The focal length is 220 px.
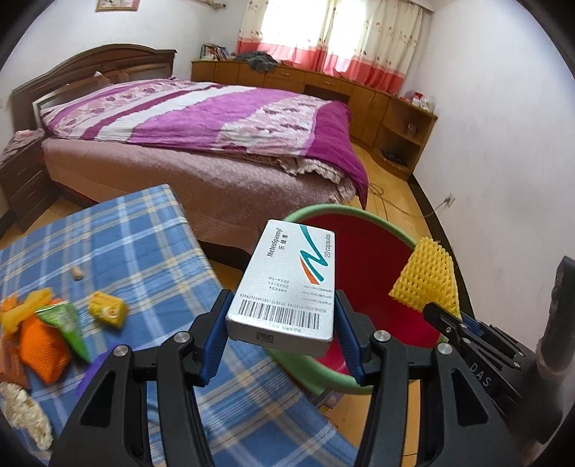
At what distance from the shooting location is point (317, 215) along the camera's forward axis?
290 millimetres

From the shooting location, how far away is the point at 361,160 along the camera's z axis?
85.25 inches

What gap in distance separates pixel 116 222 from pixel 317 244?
290 millimetres

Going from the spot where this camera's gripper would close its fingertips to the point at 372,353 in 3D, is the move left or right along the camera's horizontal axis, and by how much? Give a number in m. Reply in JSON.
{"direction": "right", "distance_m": 0.032}

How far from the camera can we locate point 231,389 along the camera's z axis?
0.149m

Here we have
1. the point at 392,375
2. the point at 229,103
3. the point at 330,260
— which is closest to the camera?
the point at 392,375

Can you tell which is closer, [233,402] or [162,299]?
[233,402]

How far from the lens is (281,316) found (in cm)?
9.4

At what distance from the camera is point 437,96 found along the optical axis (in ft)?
4.895

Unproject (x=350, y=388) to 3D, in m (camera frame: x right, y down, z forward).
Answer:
(0.057, 0.131, 0.152)

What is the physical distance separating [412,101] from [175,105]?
2.191 metres

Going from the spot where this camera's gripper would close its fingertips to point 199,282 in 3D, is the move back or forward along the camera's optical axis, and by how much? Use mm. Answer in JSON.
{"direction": "forward", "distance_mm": 91}

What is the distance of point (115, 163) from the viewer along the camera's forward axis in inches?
24.87

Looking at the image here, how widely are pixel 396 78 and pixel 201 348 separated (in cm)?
342.3

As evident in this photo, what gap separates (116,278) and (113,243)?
0.062 metres

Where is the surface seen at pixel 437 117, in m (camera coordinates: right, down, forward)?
(1.467, -1.153, 1.510)

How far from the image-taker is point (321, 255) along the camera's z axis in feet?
0.430

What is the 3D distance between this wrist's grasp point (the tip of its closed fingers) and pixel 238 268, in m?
0.776

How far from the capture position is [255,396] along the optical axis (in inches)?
5.88

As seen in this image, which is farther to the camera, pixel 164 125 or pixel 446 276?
pixel 164 125

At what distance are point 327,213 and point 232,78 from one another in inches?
120.75

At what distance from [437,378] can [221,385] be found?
16.6 cm

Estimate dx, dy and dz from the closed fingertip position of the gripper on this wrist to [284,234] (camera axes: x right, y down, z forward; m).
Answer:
(0.000, -0.037, 0.010)

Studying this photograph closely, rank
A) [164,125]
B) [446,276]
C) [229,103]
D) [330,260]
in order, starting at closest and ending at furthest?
[330,260], [446,276], [164,125], [229,103]

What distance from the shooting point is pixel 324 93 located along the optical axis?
2.342 m

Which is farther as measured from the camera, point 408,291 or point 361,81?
point 361,81

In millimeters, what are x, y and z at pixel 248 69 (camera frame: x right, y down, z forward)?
(-477, -2222, 2280)
